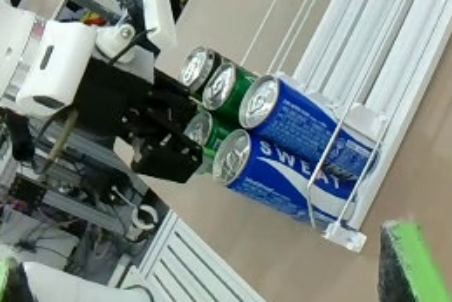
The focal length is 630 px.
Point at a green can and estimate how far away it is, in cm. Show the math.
Location: (224, 93)
Opposite edges: (216, 116), (240, 67)
Span in pixels = sqrt((240 - 216)^2 + (116 - 67)^2) = 55 px
Real span: about 5.3 cm
Distance = focal length * real span / span in pixels = 630 * 5.3 / 55 = 60.7 cm
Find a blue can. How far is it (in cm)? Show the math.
Location: (274, 110)
Opposite edges: (296, 153), (321, 107)
Span in pixels = sqrt((321 - 296)^2 + (153 - 107)^2) = 52 px
Real span: about 4.6 cm
Distance = focal length * real span / span in pixels = 630 * 4.6 / 52 = 55.7 cm
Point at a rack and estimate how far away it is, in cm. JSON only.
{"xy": [367, 35], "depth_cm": 70.3}
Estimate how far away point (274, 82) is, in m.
0.548
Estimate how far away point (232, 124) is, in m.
0.621
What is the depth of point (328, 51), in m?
0.746
